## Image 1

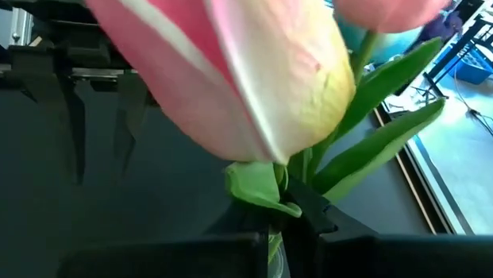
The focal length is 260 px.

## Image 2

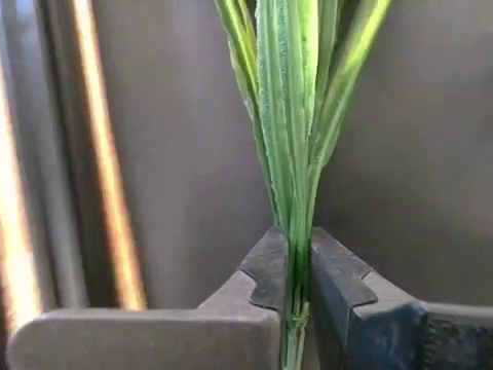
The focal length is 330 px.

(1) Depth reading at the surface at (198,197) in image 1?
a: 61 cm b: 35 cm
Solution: b
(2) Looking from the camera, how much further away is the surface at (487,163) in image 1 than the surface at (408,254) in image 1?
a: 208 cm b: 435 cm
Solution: a
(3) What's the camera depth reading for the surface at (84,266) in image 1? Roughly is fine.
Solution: 4 cm
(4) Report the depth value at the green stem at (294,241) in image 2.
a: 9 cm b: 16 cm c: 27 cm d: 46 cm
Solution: a
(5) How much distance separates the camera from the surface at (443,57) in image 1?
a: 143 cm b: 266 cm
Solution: b
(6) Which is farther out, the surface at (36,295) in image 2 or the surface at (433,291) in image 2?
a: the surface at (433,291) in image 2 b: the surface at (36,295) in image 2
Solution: b
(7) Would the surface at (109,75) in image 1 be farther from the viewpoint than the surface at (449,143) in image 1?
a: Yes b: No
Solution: b
